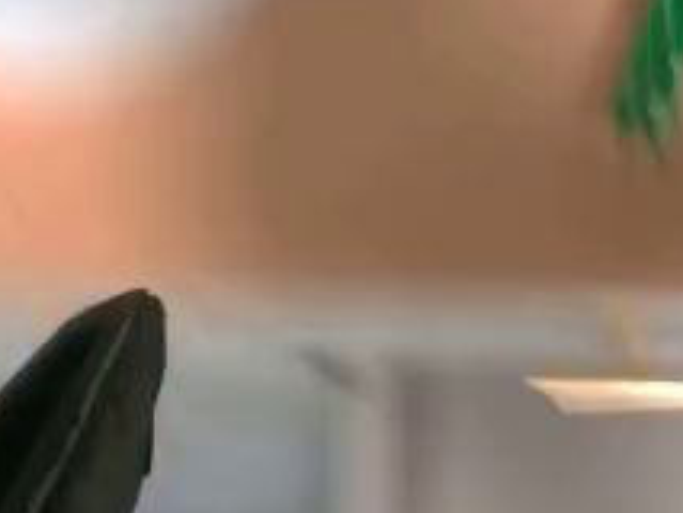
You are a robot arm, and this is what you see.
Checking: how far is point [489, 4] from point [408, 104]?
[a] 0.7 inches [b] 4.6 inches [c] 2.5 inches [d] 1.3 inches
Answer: d
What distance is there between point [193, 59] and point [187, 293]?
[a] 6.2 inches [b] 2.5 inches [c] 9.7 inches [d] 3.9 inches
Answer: b
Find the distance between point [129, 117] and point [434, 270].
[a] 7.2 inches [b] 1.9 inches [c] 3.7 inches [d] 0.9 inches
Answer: c
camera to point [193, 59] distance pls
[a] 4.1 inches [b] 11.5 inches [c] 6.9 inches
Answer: b
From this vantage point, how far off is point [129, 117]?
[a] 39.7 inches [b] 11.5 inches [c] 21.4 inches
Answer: b
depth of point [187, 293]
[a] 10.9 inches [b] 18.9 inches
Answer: a
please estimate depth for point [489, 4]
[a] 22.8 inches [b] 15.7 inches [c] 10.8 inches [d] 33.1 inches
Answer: c
